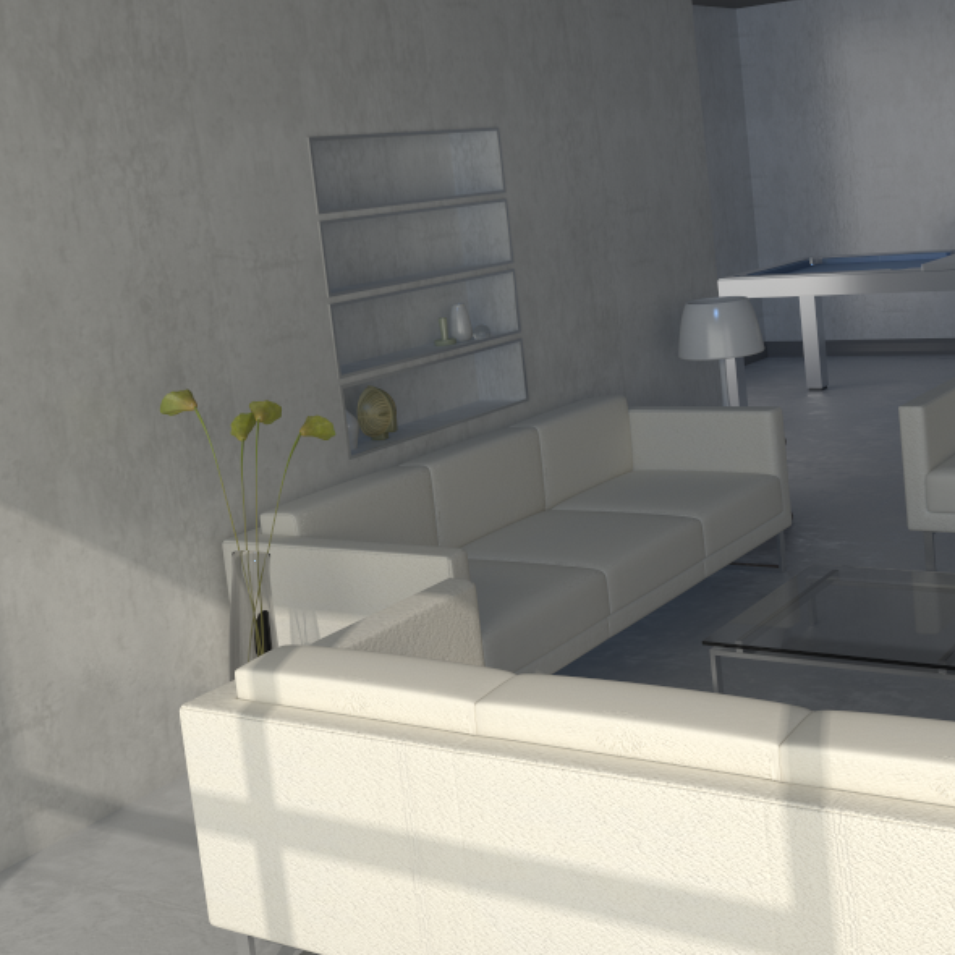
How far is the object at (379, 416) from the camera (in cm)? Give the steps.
Edge pixels: (376, 386), (376, 440)
Real span ≈ 17.5 cm
Span in pixels = 440 - 386 = 54 px
Focal length ≈ 1440 px
Distance = focal length × real span / span in pixels = 1440 × 17.5 / 54 = 466.7 cm
